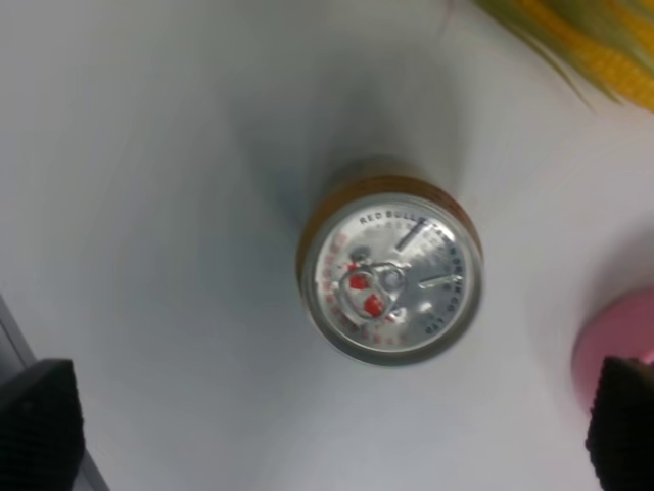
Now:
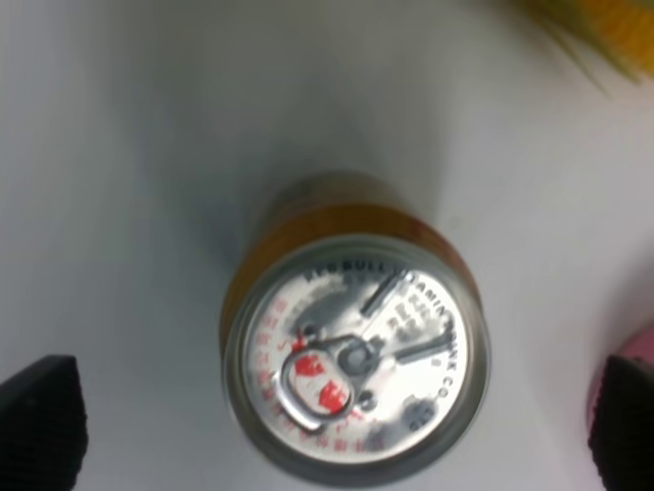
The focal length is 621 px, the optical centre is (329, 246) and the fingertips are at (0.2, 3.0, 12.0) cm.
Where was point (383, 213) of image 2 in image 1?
[416, 181]
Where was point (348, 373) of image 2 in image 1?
[386, 289]
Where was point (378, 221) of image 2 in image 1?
[411, 186]
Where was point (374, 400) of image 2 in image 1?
[402, 310]
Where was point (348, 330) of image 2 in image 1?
[387, 259]
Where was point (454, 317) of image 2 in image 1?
[461, 256]
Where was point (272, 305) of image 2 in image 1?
[336, 237]
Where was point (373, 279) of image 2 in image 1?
[406, 225]
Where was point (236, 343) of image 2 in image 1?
[311, 262]
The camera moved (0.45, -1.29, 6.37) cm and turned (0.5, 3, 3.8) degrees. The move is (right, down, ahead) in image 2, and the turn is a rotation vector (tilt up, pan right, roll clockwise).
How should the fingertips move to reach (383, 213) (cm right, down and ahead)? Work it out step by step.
Match in image 1: (416, 181)
Lens distortion: small
With the camera's turn undone = (416, 181) rotated by (-0.5, -3, -3.8) degrees = (379, 182)
Shift in y = 182 - 213 = -31 px
Pixels from centre = 182 - 246 = -64 px
Depth = (focal length * move down - pixels from centre * move ahead) / shift = (621 * (-1.29) - (-64) * 6.37) / (-31) = (-801.09 - (-407.68)) / (-31) = -393.41 / (-31) = 12.7 cm
Right of the camera = (x - centre x) * depth / focal length = (383 - 329) * 12.7 / 621 = 1.1 cm
Down from the camera = (y - centre y) * depth / focal length = (213 - 246) * 12.7 / 621 = -0.7 cm
From the fingertips = (right, down, depth) - fingertips = (1.1, -0.7, 12.7) - (0.2, 3.0, 12.0) = (0.9, -3.7, 0.7) cm
If I closed now, would that point be between the fingertips? no
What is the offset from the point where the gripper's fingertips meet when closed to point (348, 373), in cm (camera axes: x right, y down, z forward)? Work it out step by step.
Match in image 1: (386, 289)
Lens distortion: small
With the camera's turn undone = (386, 289) rotated by (-0.5, -3, -3.8) degrees = (356, 291)
Shift in y = 291 - 373 = -82 px
Pixels from centre = 291 - 246 = 45 px
Depth = (focal length * move down - pixels from centre * move ahead) / shift = (621 * (-1.29) - 45 * 6.37) / (-82) = (-801.09 - 286.65) / (-82) = -1087.74 / (-82) = 13.3 cm
Right of the camera = (x - centre x) * depth / focal length = (348 - 329) * 13.3 / 621 = 0.4 cm
Down from the camera = (y - centre y) * depth / focal length = (373 - 246) * 13.3 / 621 = 2.7 cm
From the fingertips = (right, down, depth) - fingertips = (0.4, 2.7, 13.3) - (0.2, 3.0, 12.0) = (0.2, -0.3, 1.3) cm
If I closed now, would that point be between the fingertips? maybe
